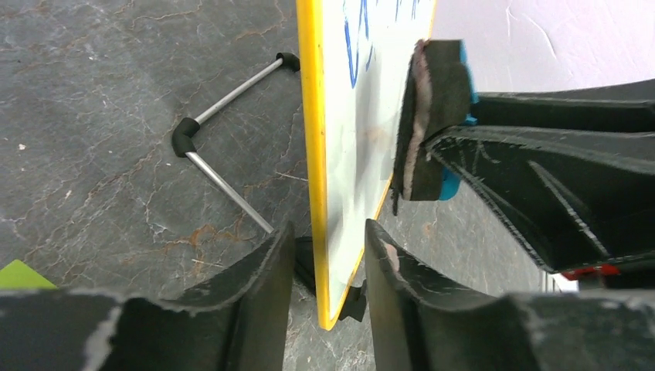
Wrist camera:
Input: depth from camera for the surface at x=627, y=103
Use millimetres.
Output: It's about 120 mm away.
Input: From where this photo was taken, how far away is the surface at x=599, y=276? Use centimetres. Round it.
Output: The surface at x=599, y=276 sits about 13 cm away.
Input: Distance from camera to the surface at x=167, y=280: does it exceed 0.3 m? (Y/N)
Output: N
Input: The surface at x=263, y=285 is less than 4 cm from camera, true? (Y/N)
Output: N
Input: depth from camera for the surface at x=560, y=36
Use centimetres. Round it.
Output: 48 cm.
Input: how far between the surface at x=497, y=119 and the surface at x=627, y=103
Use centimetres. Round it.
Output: approx 4 cm
